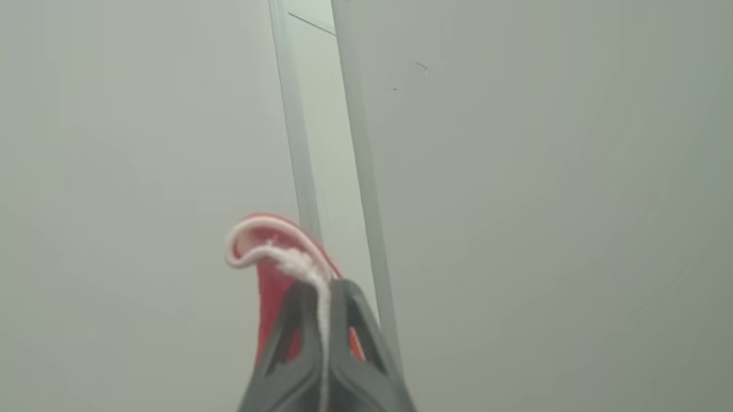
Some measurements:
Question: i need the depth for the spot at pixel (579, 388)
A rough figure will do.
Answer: Roughly 804 millimeters

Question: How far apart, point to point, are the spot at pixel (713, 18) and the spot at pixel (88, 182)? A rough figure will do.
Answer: Roughly 845 millimeters

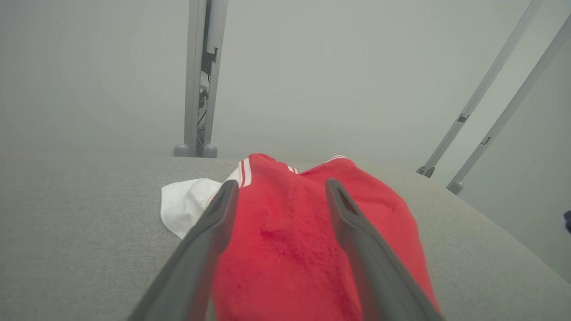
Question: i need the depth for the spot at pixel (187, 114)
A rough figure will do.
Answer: Roughly 579 millimeters

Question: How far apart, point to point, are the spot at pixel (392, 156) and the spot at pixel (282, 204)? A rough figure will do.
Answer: Roughly 872 millimeters

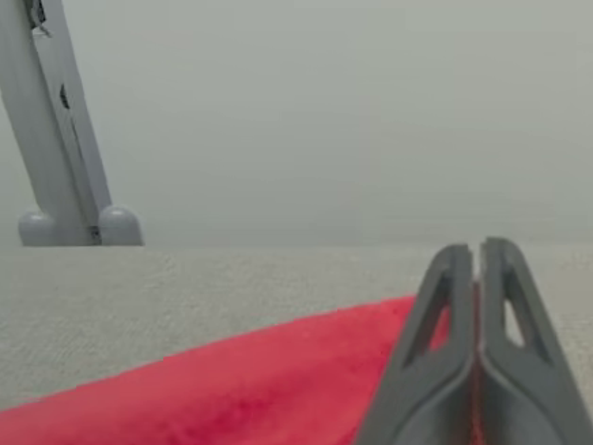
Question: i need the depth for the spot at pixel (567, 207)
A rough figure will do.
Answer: Roughly 682 millimeters

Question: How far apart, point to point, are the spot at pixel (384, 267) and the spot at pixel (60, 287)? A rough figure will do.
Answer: Roughly 179 millimeters

